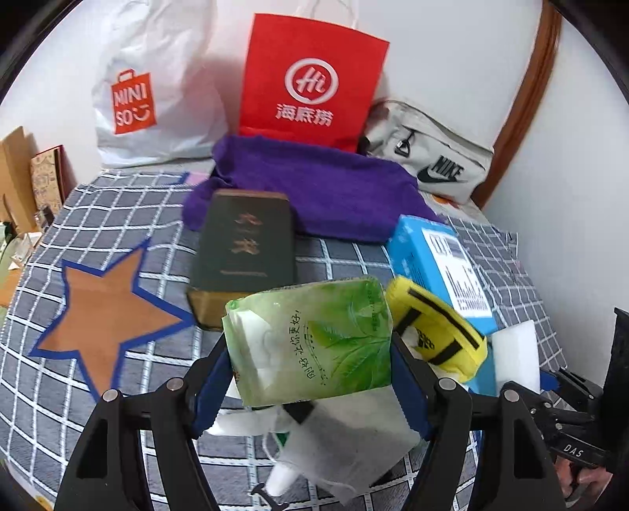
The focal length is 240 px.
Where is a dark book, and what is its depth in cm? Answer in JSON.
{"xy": [244, 252], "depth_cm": 17.1}
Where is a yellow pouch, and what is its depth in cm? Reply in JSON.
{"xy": [436, 326], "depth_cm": 16.7}
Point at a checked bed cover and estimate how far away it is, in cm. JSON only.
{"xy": [118, 212], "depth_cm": 24.2}
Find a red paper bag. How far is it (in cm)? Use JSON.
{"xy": [311, 79], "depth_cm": 30.1}
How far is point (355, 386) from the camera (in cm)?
9.3
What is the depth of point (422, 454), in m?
0.15
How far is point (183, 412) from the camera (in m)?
0.06
